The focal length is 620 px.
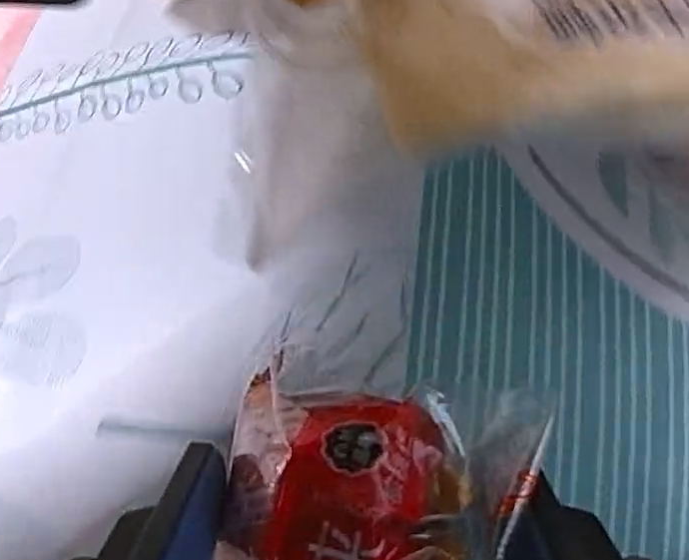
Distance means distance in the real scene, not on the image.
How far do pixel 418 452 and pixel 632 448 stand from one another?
0.049m

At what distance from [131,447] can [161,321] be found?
0.035 m

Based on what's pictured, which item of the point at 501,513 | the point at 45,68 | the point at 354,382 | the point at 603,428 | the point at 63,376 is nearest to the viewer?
the point at 501,513

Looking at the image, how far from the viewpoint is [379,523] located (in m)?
0.093

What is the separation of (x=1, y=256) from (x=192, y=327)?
91 mm

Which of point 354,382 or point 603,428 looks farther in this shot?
point 354,382

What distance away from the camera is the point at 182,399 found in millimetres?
148

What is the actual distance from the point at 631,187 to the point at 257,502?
11.1 cm

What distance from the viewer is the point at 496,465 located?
0.340 feet

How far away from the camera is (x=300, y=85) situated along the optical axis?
178 millimetres

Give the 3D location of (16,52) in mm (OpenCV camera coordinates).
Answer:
(-295, -206, 466)

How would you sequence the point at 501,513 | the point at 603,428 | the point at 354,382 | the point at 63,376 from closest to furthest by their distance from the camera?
1. the point at 501,513
2. the point at 603,428
3. the point at 354,382
4. the point at 63,376

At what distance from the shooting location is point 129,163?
0.187 meters

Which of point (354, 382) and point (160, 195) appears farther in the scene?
point (160, 195)

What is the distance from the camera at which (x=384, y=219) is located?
151 millimetres

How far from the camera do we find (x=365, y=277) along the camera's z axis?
0.480 feet

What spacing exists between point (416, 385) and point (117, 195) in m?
0.113

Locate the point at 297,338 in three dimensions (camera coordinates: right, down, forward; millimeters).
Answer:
(-11, 14, 145)

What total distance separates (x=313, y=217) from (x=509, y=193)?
5.0 centimetres

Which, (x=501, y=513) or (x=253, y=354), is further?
(x=253, y=354)

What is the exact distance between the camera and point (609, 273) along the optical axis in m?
0.129

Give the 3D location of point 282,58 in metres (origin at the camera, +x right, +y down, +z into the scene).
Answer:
(-0.020, -0.071, 0.185)

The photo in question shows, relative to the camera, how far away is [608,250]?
132mm
